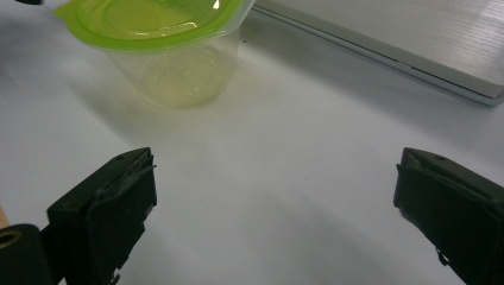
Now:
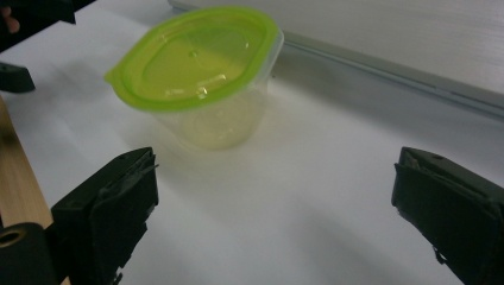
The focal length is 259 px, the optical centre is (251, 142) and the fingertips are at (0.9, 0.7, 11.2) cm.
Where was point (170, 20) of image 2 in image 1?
out of view
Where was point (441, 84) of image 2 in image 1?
[404, 59]
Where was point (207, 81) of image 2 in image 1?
[174, 26]
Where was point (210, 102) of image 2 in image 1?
[176, 46]
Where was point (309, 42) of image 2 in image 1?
[281, 9]
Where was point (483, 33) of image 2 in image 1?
[445, 17]
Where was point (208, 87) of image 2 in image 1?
[174, 30]
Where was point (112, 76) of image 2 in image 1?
[64, 11]
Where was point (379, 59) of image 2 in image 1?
[349, 31]
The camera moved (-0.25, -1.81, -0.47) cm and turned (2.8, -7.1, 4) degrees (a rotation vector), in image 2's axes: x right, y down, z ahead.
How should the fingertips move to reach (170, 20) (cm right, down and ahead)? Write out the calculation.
Same point in image 1: out of view, so can't triangulate
Depth by eye ≈ 19.4 cm
Right of the camera = (x - centre x) × depth / focal length = (170 - 251) × 19.4 / 259 = -6.1 cm
Down from the camera = (y - centre y) × depth / focal length = (20 - 142) × 19.4 / 259 = -9.1 cm
From the fingertips = (right, down, depth) - fingertips = (-6.1, -9.1, 19.4) - (0.9, 0.7, 11.2) = (-7.0, -9.8, 8.2) cm
Between the fingers? no
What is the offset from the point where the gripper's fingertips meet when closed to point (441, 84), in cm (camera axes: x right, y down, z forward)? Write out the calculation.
Same point in image 1: (404, 59)
Lens distortion: small
With the camera's turn undone = (404, 59) rotated by (-2.8, 7.1, -4) degrees = (442, 54)
Shift in y = 54 - 84 = -30 px
Pixels from centre = 54 - 142 = -88 px
Depth = (focal length × move down - pixels from centre × move ahead) / shift = (259 × (-1.81) - (-88) × (-0.47)) / (-30) = (-468.79 - 41.36) / (-30) = -510.15 / (-30) = 17.0 cm
Right of the camera = (x - centre x) × depth / focal length = (441 - 251) × 17.0 / 259 = 12.5 cm
Down from the camera = (y - centre y) × depth / focal length = (84 - 142) × 17.0 / 259 = -3.8 cm
From the fingertips = (right, down, depth) - fingertips = (12.5, -3.8, 17.0) - (0.9, 0.7, 11.2) = (11.6, -4.5, 5.8) cm
Between the fingers? no
